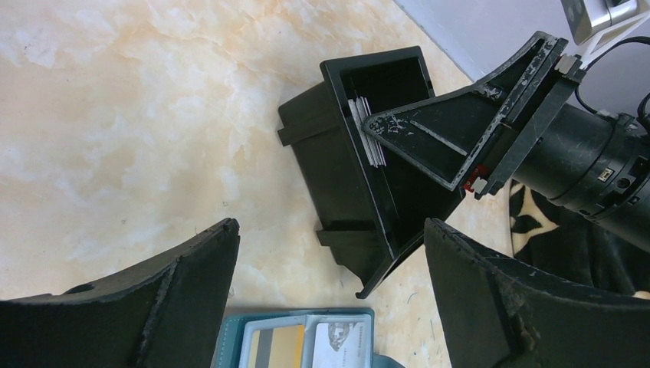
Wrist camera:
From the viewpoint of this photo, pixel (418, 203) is 33 centimetres away.
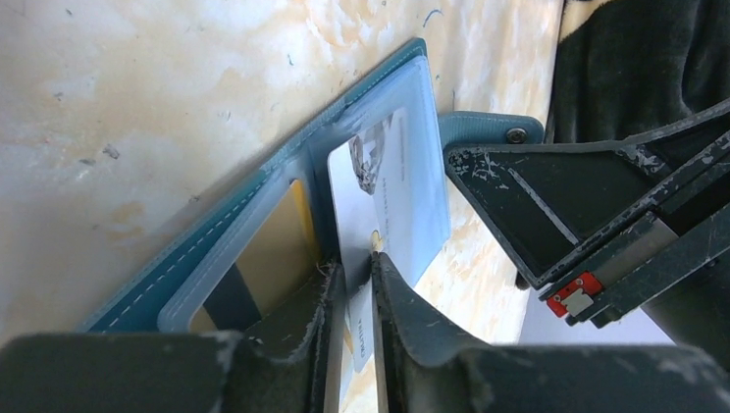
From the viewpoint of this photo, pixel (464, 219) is 27 centimetres away.
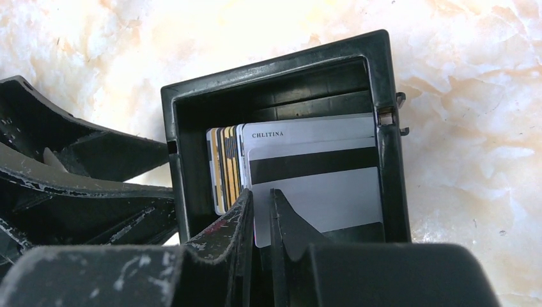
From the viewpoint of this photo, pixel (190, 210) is 15 centimetres away.
